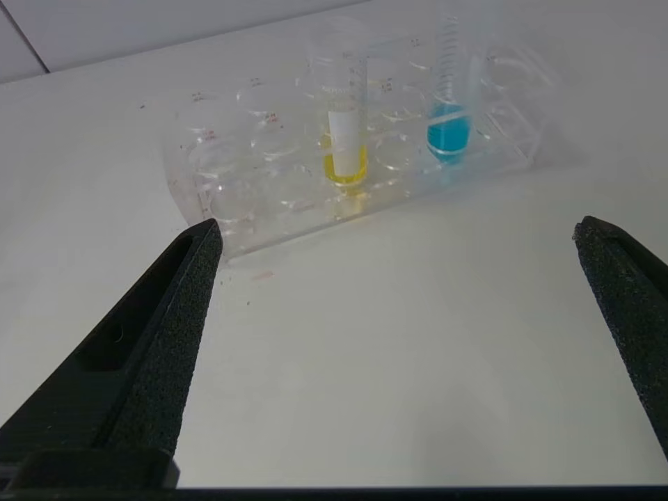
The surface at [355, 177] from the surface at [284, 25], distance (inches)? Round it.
~9 in.
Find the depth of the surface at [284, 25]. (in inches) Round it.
~18 in.
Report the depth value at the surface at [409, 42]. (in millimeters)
~430 mm.
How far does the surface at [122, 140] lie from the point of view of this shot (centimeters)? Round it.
~38 cm.
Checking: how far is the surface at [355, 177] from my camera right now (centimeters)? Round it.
~33 cm.
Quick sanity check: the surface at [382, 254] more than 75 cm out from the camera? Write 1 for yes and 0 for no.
0
